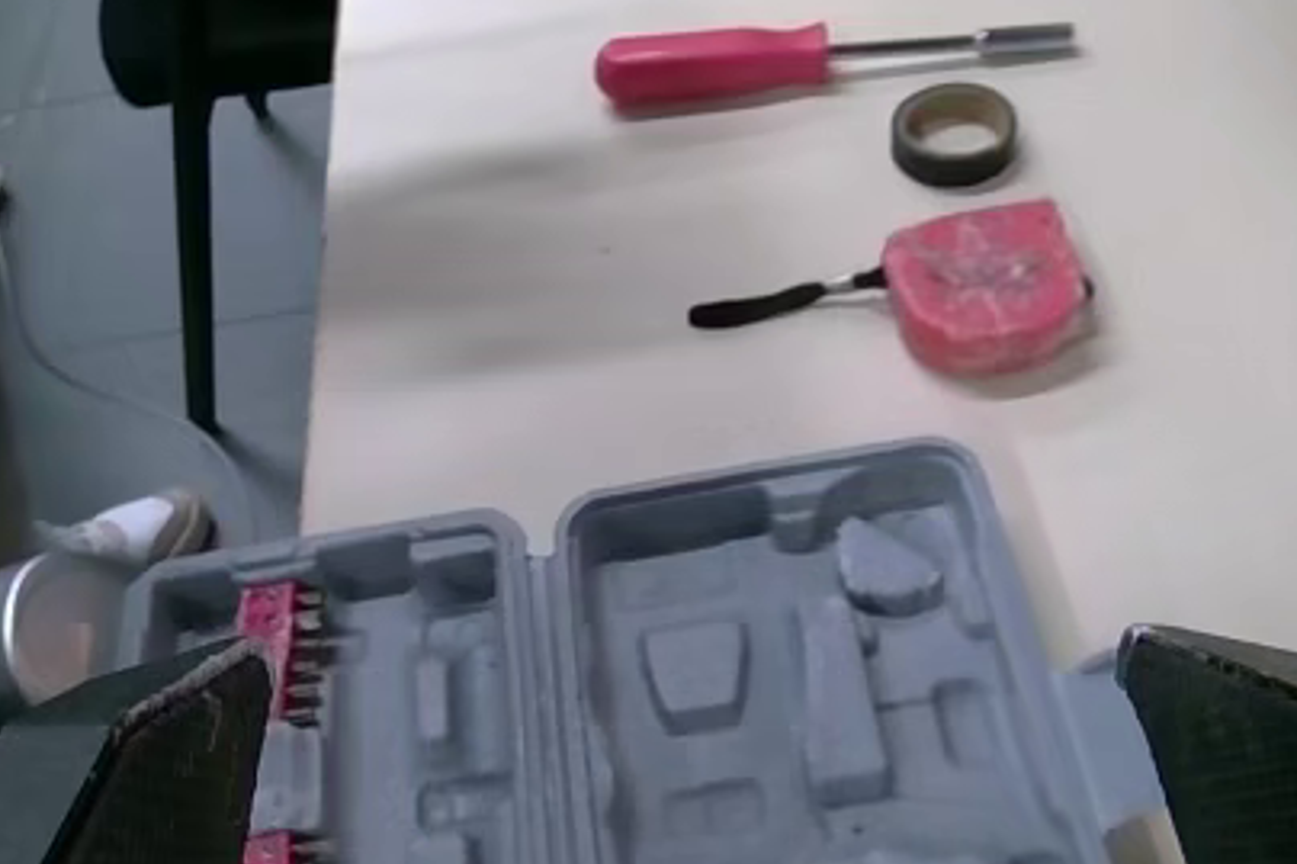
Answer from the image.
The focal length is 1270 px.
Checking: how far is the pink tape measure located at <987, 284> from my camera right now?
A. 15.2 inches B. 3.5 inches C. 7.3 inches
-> A. 15.2 inches
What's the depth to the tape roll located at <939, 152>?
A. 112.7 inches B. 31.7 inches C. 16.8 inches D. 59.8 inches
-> C. 16.8 inches
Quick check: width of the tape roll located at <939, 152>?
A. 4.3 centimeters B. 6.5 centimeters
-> A. 4.3 centimeters
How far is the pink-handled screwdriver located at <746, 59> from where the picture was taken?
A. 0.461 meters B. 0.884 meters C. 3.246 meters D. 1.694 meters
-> A. 0.461 meters
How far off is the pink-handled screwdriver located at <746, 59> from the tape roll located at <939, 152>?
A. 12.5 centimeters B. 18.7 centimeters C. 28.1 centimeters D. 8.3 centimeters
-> D. 8.3 centimeters
